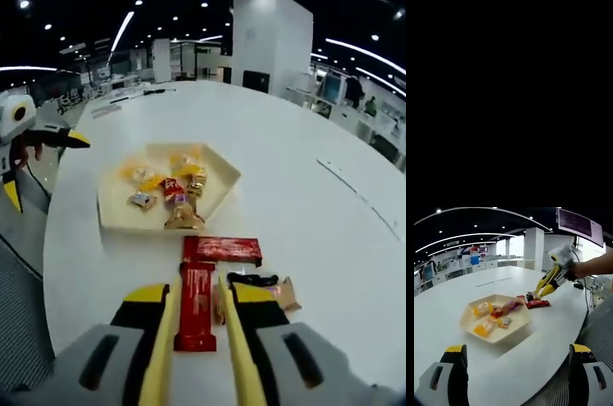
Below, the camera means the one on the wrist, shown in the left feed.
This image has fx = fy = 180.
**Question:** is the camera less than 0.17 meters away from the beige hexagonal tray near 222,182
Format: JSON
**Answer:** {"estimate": false}

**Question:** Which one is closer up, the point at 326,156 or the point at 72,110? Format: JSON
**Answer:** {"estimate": "point at 326,156"}

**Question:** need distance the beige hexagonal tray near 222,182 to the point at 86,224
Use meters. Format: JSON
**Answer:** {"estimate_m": 0.219}

